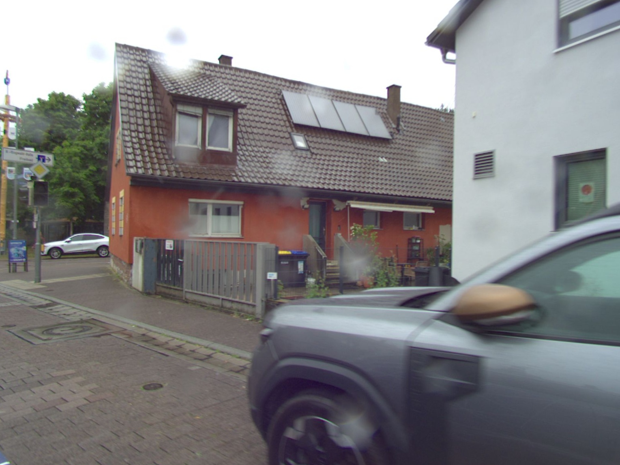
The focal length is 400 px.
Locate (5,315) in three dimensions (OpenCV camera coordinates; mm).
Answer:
(-6079, 1609, 7783)

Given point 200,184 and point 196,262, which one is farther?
point 200,184

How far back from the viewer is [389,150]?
17.3 m

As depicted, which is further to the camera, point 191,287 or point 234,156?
point 234,156

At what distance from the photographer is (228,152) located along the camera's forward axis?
1232cm

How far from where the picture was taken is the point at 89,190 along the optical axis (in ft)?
97.4

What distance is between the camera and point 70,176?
2808 cm

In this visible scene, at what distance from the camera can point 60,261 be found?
2514 centimetres

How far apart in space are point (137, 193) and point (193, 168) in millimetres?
1686

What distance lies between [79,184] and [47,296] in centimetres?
2183

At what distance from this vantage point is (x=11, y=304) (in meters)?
9.04

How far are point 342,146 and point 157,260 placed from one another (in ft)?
29.1

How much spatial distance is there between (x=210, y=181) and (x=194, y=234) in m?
1.75

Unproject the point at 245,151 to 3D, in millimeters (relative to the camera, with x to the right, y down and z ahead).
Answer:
(-2175, -2643, 13384)

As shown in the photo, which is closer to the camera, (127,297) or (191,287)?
(191,287)

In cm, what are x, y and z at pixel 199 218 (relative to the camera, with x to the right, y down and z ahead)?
(-332, -41, 1193)

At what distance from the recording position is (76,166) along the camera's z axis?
2918cm

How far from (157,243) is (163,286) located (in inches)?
40.8

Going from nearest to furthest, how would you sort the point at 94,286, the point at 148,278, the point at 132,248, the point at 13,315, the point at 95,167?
1. the point at 13,315
2. the point at 148,278
3. the point at 132,248
4. the point at 94,286
5. the point at 95,167

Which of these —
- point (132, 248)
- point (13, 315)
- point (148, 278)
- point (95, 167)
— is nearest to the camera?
point (13, 315)

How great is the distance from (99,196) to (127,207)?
2514 cm

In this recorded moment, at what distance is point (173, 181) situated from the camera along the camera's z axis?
10554 millimetres

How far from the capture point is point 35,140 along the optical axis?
37929 millimetres
